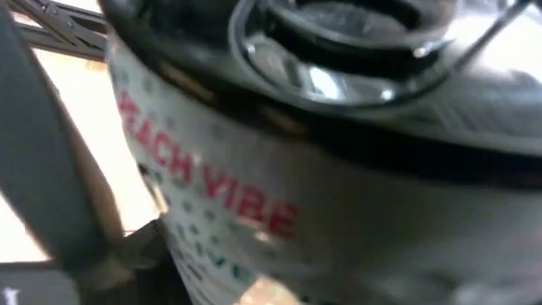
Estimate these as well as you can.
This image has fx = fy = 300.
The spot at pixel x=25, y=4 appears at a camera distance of thirteen inches.
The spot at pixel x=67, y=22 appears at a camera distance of fourteen inches.
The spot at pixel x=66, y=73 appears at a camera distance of fifteen inches.
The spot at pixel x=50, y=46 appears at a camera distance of fifteen inches.
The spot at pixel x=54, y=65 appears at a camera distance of fifteen inches.
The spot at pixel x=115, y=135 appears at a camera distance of fifteen inches.
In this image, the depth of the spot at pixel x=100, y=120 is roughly fifteen inches.
